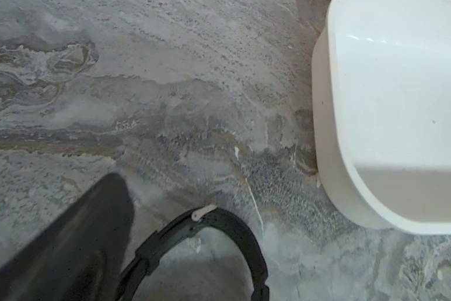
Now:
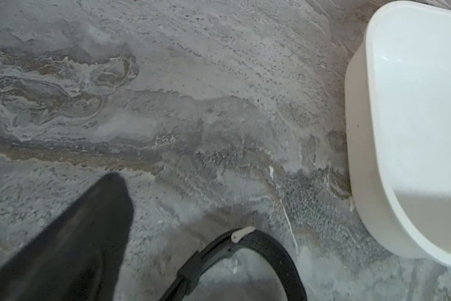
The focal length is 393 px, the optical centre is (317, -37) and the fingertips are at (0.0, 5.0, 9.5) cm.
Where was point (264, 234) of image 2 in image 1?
[228, 212]
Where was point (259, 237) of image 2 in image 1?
[222, 215]
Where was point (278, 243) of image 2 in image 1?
[241, 220]
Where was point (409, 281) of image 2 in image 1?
[376, 252]
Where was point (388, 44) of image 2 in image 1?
[352, 21]
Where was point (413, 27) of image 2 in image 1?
[378, 4]
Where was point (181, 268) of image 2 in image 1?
[138, 248]
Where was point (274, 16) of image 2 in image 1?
out of view
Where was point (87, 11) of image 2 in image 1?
out of view
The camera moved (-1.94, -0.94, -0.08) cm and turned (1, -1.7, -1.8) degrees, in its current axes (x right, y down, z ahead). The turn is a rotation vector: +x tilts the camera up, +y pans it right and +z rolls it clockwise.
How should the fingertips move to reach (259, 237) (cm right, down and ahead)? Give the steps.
In image 1: (222, 215)
Lens distortion: small
With the camera's turn undone = (222, 215) rotated by (-1, 1.7, 1.8) degrees = (225, 220)
Parallax in x = 225 − 259 = -34 px
Pixels from centre = 225 − 317 = -92 px
Depth = (focal length × move right − pixels from centre × move ahead) / parallax = (393 × (-1.94) − (-92) × (-0.08)) / (-34) = (-762.42 − 7.36) / (-34) = -769.78 / (-34) = 22.6 cm
Right of the camera ≈ -3.3 cm
Down from the camera ≈ 14.7 cm
Offset = (right, down, depth) − fingertips = (-3.3, 14.7, 22.6) − (0.0, 5.0, 9.5) = (-3.3, 9.7, 13.1) cm
Between the fingers? no
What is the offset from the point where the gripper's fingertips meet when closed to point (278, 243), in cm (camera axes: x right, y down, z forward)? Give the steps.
In image 1: (241, 220)
Lens distortion: small
With the camera's turn undone = (241, 220) rotated by (-1, 1.7, 1.8) degrees = (244, 226)
Parallax in x = 244 − 278 = -34 px
Pixels from centre = 244 − 317 = -73 px
Depth = (focal length × move right − pixels from centre × move ahead) / parallax = (393 × (-1.94) − (-73) × (-0.08)) / (-34) = (-762.42 − 5.84) / (-34) = -768.26 / (-34) = 22.6 cm
Right of the camera ≈ -2.3 cm
Down from the camera ≈ 15.1 cm
Offset = (right, down, depth) − fingertips = (-2.3, 15.1, 22.6) − (0.0, 5.0, 9.5) = (-2.3, 10.1, 13.1) cm
Between the fingers? no
